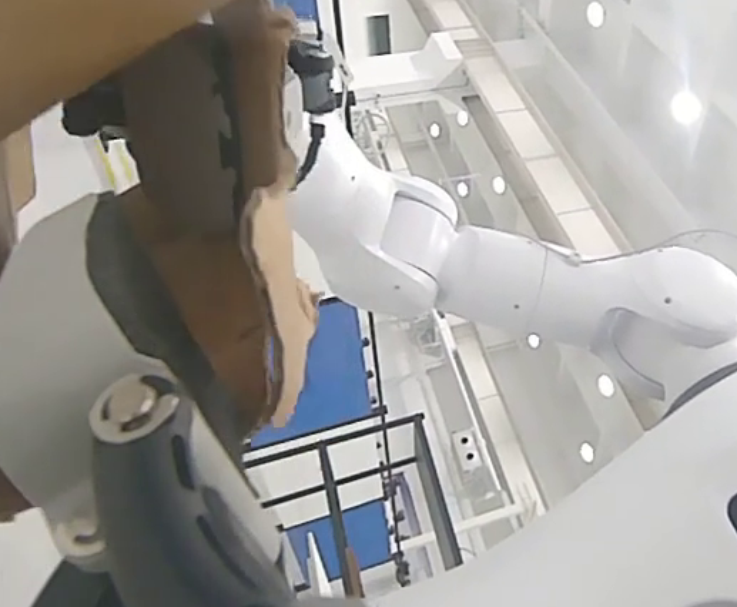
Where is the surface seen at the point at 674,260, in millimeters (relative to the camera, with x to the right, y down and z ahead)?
(279, -36, 591)

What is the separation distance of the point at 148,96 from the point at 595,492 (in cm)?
43.5

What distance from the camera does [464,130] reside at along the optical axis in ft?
23.62

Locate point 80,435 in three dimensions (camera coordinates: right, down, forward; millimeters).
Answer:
(-35, 16, 96)

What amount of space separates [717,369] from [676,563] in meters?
0.18

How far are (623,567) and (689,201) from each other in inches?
224.17

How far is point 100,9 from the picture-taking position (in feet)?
0.36

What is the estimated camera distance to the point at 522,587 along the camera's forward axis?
479 mm

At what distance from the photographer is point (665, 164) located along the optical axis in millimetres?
5639

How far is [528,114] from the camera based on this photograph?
684.0cm

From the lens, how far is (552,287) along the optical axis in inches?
24.25

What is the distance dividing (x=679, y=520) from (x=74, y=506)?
0.43 meters

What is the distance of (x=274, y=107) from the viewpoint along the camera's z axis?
0.434ft

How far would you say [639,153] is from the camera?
5.70 meters

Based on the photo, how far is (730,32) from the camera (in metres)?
4.54

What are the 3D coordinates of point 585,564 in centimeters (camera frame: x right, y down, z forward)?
(14.4, 17.7, 46.1)
